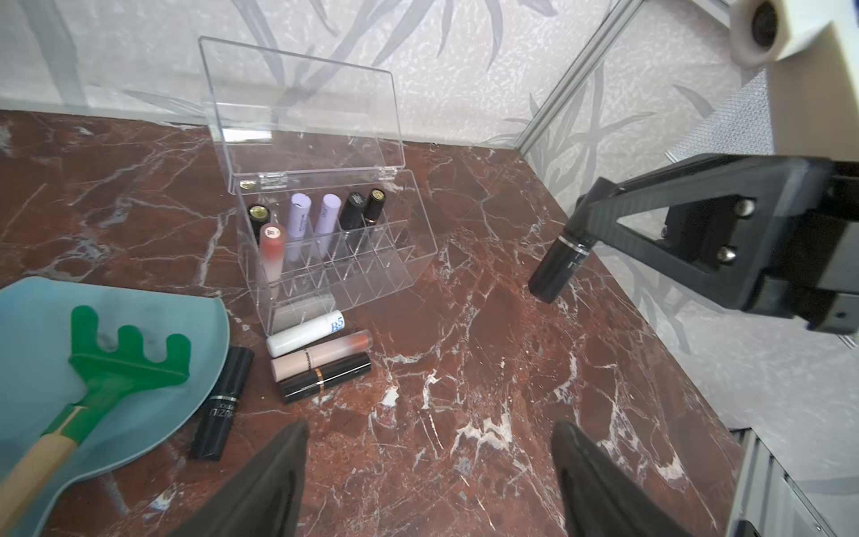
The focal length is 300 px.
The correct sideways move for the gripper to avoid the white tube at (302, 334) is to the right.
With respect to the fingertips, the pinkish-beige tube at (353, 343) shows up on the left side of the frame.
